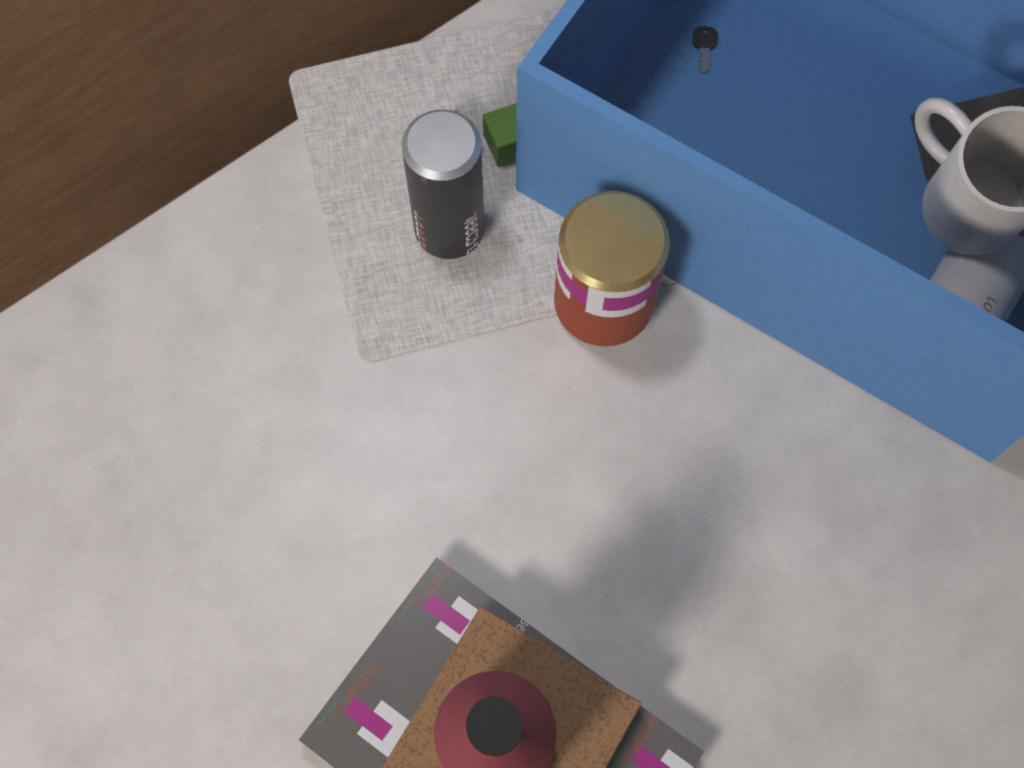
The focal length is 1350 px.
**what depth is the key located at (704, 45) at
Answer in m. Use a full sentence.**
The key located at (704, 45) appears at a camera distance of 1.065 m.

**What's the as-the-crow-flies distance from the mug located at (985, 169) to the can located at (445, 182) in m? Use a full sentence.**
The direct distance between the mug located at (985, 169) and the can located at (445, 182) works out to 0.383 m.

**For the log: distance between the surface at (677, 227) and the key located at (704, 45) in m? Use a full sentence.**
The Euclidean distance from the surface at (677, 227) to the key located at (704, 45) measures 0.212 m.

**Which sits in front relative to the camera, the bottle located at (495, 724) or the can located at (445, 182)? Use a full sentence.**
The bottle located at (495, 724) and the can located at (445, 182) differ in depth, and the closer of them is the bottle.

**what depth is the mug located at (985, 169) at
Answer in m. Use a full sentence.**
The mug located at (985, 169) is at a depth of 0.953 m.

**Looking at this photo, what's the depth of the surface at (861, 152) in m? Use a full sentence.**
From the viewpoint of this photo, the surface at (861, 152) is 1.038 m away.

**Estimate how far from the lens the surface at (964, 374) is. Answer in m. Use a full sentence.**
The range from the camera to the surface at (964, 374) is 0.874 m.

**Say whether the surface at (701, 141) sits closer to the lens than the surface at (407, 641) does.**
Nope.

